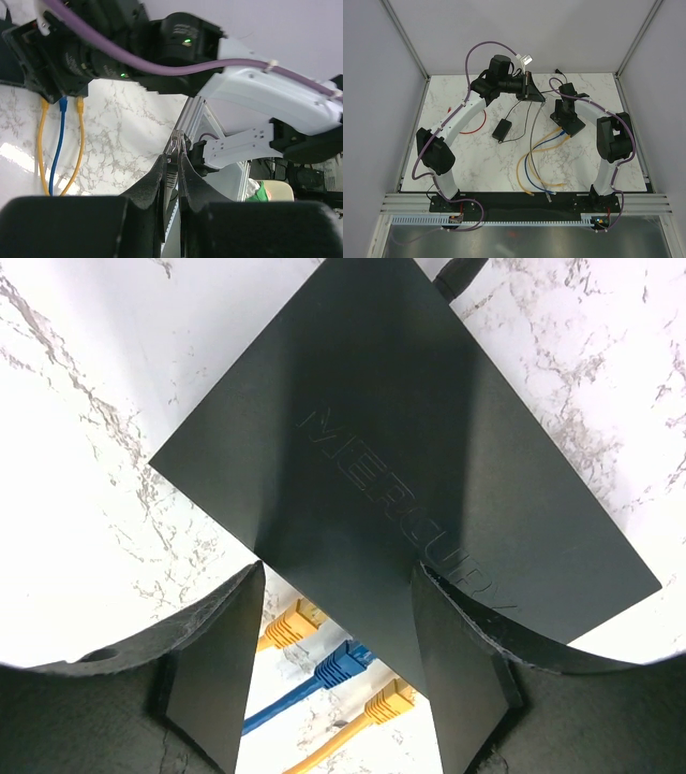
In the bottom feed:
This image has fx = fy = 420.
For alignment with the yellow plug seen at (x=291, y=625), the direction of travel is left.
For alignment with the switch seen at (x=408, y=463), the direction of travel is right.
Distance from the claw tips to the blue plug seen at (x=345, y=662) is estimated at 0.053m.
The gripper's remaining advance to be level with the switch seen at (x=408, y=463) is 0.019m.
